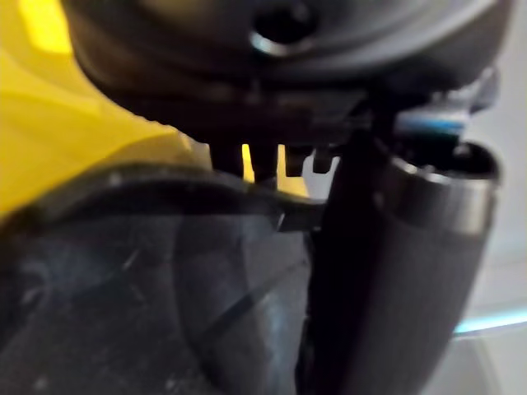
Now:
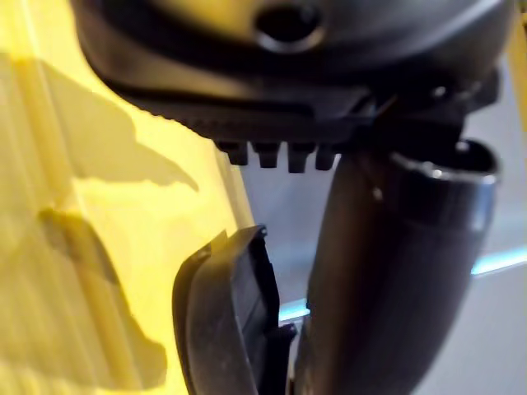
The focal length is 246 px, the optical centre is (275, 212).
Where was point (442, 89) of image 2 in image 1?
on the gripper
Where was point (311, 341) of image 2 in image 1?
on the gripper
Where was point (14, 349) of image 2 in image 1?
out of view
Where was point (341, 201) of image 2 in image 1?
on the gripper
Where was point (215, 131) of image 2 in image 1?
on the gripper
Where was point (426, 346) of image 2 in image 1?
on the gripper
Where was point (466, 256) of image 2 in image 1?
on the gripper
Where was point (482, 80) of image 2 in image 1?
on the gripper
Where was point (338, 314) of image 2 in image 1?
on the gripper
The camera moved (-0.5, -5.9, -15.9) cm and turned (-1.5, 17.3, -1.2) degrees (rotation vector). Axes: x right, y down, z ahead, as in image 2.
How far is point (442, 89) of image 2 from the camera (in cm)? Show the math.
In image 1: it moves with the camera, so can't triangulate
Depth by eye ≈ 4.8 cm
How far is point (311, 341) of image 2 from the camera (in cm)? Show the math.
In image 1: it moves with the camera, so can't triangulate
Depth by eye ≈ 8.3 cm
